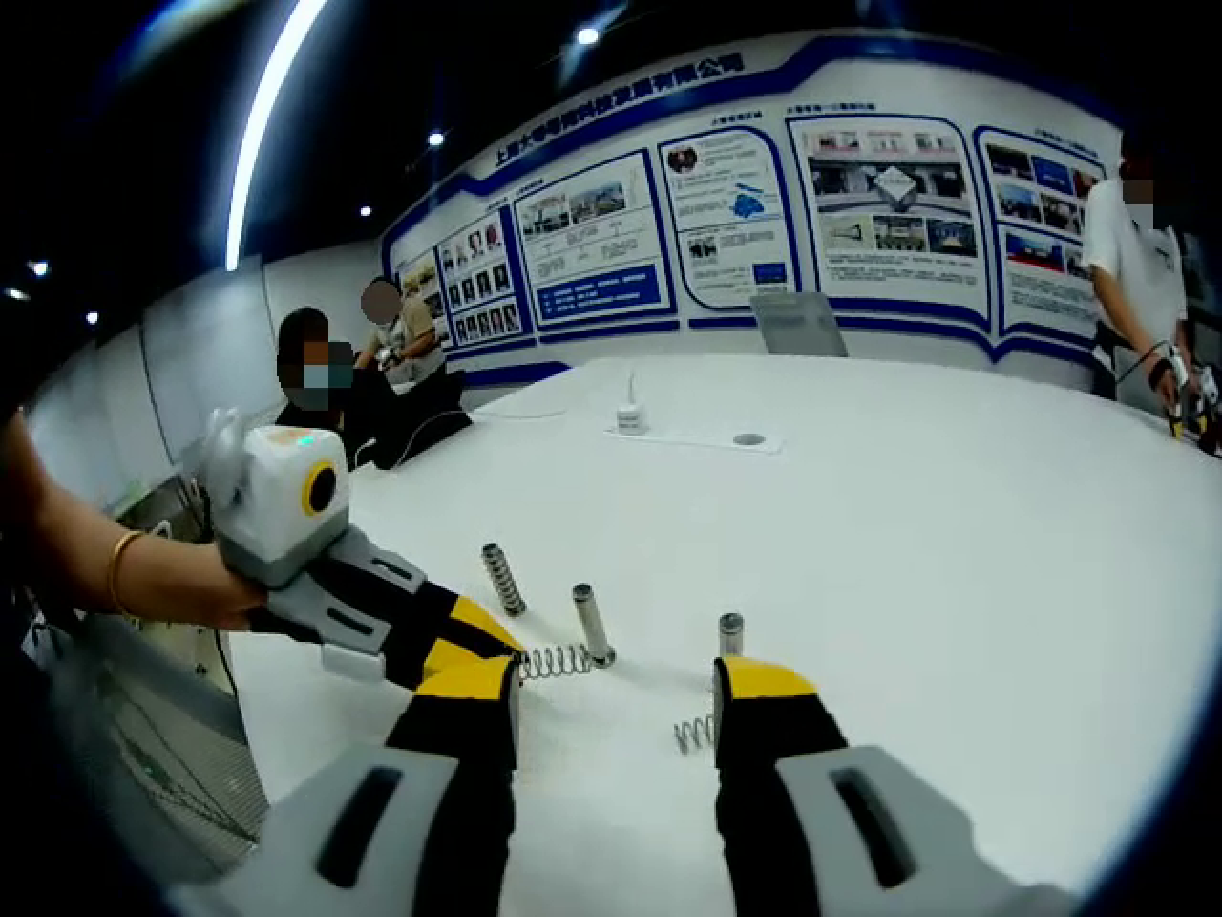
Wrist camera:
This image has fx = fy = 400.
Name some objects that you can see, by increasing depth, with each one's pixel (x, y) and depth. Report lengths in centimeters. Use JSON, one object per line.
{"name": "silver metal cylinder", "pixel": [730, 627], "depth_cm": 16.5}
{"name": "silver metal cylinder", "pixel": [600, 650], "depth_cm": 22.0}
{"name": "silver metal cylinder", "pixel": [510, 598], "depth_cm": 27.2}
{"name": "gray laptop", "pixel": [795, 323], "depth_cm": 130.6}
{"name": "blue white wall poster", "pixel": [728, 211], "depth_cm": 177.9}
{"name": "blue white wall poster", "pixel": [592, 245], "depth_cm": 234.1}
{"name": "blue white wall poster", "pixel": [476, 272], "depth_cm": 302.3}
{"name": "blue white wall poster", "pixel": [419, 276], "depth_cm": 348.9}

